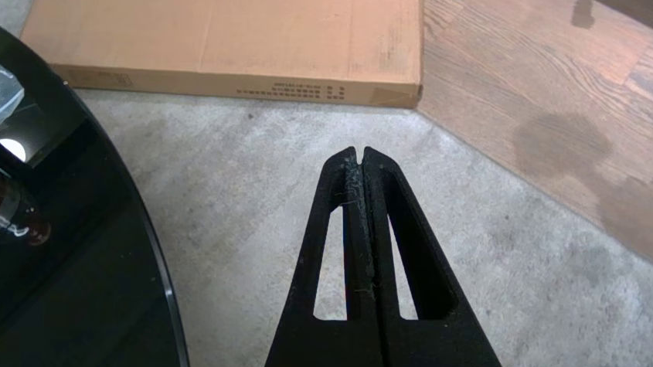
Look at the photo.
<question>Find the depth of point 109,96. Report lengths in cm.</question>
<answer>91.6 cm</answer>
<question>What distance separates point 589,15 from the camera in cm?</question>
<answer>99.2 cm</answer>
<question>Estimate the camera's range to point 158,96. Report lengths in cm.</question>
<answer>91.5 cm</answer>
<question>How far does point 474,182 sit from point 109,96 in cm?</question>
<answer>66.2 cm</answer>
